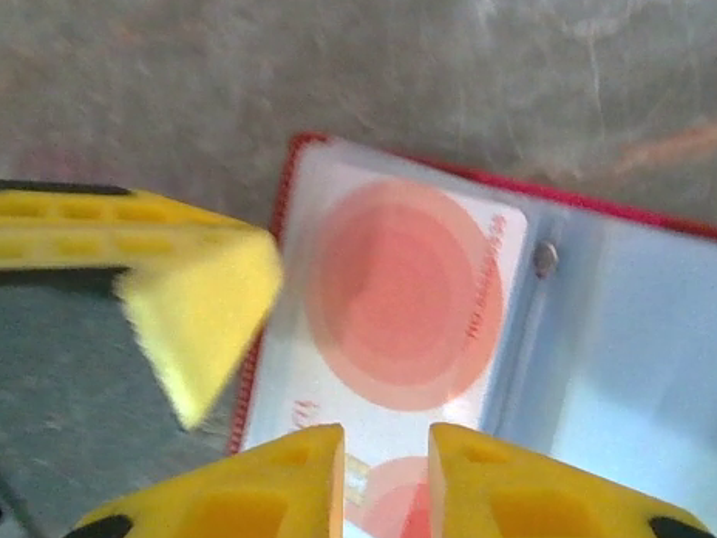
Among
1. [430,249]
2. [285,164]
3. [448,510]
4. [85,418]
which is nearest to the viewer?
[448,510]

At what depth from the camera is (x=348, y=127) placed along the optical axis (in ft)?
0.54

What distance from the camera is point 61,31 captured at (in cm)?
24.9

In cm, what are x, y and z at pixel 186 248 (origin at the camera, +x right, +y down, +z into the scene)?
(-3.4, -0.4, 12.0)

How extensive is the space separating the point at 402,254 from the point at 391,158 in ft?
0.08

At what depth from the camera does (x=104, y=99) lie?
9.17 inches

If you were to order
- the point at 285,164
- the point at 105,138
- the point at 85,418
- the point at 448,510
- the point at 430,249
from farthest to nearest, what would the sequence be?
1. the point at 105,138
2. the point at 285,164
3. the point at 430,249
4. the point at 85,418
5. the point at 448,510

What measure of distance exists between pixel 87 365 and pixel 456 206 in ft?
0.26

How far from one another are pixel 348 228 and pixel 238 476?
8.5 centimetres

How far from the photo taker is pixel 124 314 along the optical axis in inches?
4.17

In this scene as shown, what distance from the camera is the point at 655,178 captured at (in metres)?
0.12

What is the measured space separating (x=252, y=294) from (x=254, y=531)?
62 millimetres

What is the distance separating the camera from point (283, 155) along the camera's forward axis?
0.18 m

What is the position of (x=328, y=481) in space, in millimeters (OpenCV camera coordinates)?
(-4, 25, 74)

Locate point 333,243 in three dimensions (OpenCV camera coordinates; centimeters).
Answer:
(-0.6, -0.7, 15.4)

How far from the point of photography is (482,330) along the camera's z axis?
132 millimetres

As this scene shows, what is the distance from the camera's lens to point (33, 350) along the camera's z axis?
0.10 meters

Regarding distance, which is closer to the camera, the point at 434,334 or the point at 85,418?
the point at 85,418

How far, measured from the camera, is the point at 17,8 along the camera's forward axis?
0.27 meters

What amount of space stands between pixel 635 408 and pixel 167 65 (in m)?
0.18

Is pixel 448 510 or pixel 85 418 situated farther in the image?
pixel 85 418

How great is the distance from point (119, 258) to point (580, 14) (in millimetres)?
108

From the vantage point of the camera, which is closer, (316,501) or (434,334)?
(316,501)
